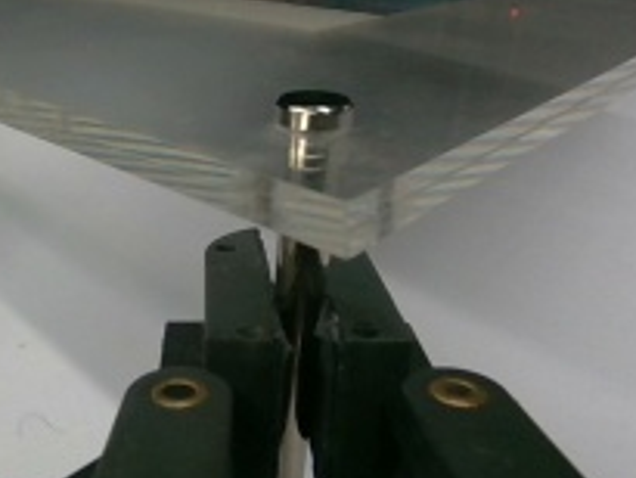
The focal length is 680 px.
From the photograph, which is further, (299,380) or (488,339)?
(488,339)

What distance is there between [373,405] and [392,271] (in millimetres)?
149

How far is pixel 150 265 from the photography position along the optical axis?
0.234 meters

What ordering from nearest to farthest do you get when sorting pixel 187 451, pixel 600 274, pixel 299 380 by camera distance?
pixel 187 451 → pixel 299 380 → pixel 600 274

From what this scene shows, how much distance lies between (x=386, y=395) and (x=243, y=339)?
1.7cm

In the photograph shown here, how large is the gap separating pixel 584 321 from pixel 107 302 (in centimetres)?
14.9

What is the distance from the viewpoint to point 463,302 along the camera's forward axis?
213mm

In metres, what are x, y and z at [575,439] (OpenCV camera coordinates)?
(0.064, 0.050, 0.179)

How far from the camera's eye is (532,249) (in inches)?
8.86

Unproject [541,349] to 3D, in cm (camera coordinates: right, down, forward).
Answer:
(6.1, 3.1, 19.9)

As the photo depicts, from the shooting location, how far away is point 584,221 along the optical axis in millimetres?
232

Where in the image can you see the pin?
(305, 153)

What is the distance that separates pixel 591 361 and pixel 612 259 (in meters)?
0.040

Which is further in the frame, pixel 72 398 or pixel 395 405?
pixel 72 398

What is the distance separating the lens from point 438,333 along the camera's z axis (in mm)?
205

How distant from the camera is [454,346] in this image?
20.1 centimetres

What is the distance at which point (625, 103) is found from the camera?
10.75 inches

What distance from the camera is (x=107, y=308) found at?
0.222m
